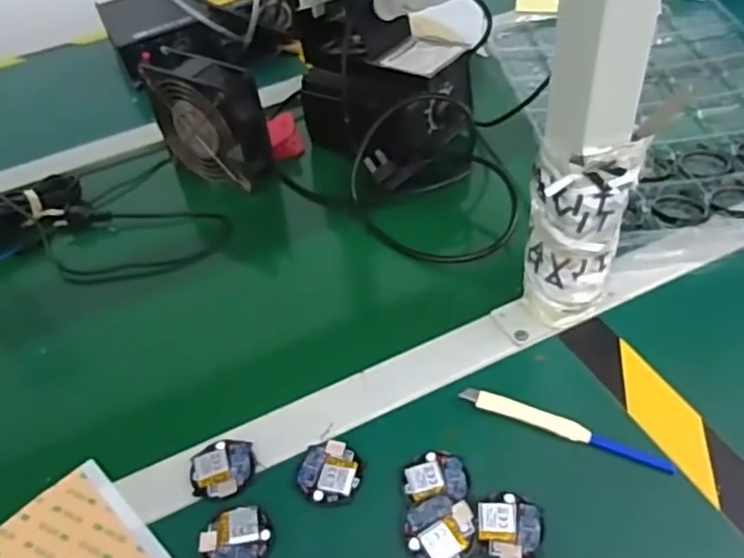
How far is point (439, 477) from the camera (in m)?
0.42
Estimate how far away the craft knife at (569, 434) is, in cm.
44.6
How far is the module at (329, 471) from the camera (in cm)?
43.3
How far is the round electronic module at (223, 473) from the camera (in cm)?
44.2
